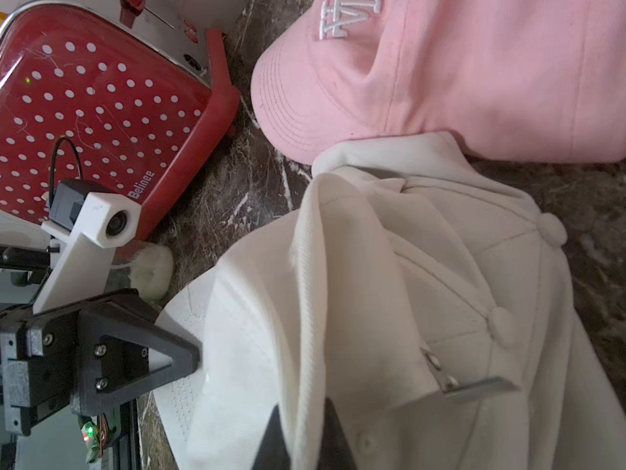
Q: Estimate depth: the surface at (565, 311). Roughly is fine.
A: 0.14 m.
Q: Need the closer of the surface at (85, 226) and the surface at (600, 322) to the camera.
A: The surface at (600, 322).
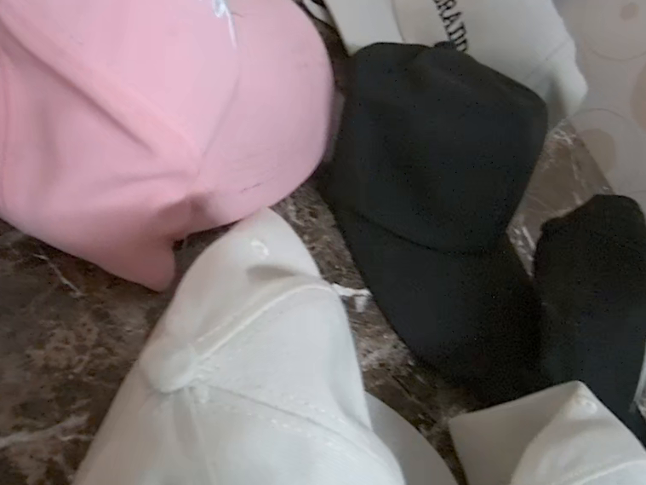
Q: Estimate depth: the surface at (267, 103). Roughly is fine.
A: 0.32 m.
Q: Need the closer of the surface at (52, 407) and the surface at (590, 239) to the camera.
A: The surface at (52, 407).
